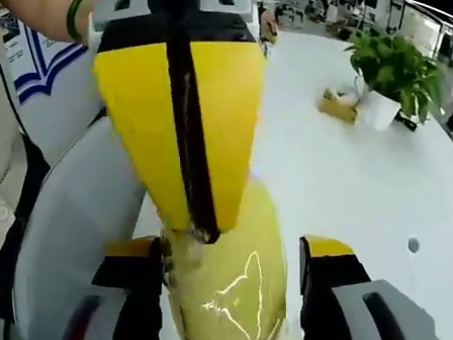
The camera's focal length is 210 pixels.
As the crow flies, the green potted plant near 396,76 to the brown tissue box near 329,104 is 24.7 cm.
